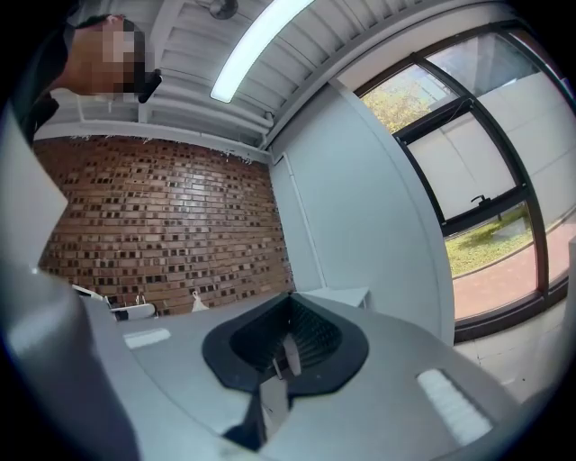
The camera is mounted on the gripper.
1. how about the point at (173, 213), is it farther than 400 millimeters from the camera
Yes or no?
yes
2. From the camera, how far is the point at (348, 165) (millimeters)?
1008
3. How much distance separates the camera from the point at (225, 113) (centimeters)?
112.7
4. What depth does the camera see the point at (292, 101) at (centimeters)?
129.3
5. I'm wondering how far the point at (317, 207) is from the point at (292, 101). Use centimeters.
134.2
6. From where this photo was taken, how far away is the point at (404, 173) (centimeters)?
69.2
